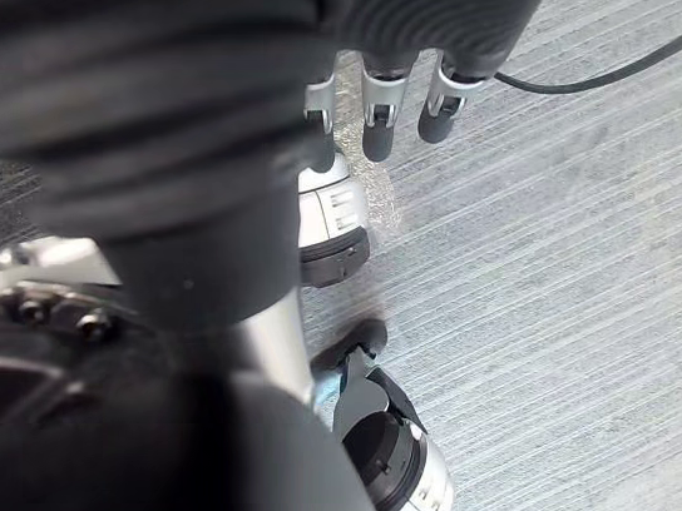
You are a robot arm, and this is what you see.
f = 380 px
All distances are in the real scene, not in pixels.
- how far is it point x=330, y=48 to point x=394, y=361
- 654 mm.
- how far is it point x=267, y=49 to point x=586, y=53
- 735 mm.
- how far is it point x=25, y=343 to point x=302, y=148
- 144 mm.
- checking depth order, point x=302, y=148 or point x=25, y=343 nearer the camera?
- Point x=302, y=148.
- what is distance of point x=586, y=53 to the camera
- 605 mm.
